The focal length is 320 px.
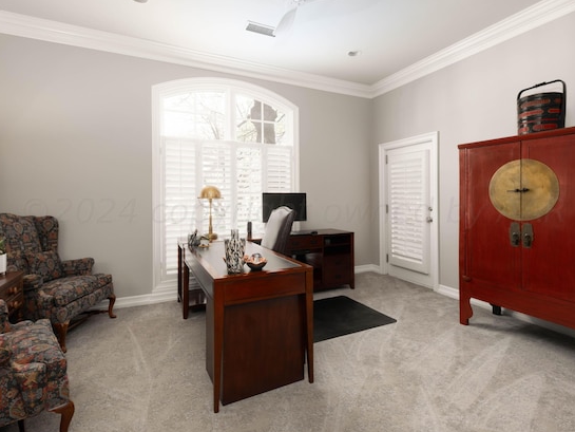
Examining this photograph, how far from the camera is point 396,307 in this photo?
3.67 meters

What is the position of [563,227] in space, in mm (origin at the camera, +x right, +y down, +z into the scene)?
(2154, 90, 2421)

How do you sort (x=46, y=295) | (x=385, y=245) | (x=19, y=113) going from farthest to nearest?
(x=385, y=245), (x=19, y=113), (x=46, y=295)

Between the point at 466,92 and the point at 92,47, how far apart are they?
4.39 meters

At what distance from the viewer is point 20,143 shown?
11.0 ft

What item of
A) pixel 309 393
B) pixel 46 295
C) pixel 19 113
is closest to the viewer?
pixel 309 393

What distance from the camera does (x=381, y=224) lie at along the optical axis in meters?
5.19

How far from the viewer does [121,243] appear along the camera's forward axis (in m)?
3.79

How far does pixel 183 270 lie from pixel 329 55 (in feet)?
10.7

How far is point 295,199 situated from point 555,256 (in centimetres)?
287

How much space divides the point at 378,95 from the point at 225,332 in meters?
4.62

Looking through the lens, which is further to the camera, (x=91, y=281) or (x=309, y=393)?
(x=91, y=281)

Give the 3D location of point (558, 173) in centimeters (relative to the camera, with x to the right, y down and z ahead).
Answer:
(212, -33, 242)

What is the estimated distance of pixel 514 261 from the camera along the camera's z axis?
2746 millimetres

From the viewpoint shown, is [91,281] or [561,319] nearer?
[561,319]

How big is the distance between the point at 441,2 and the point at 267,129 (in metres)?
2.57

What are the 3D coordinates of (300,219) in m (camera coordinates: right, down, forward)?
(0.19, 0.04, 4.55)

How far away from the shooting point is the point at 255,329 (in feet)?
6.71

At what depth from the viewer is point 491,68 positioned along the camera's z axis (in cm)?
351

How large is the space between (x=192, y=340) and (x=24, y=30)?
3605 mm

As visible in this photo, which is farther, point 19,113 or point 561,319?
point 19,113

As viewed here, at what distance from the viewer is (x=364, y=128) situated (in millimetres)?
5305

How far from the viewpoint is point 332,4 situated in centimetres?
290
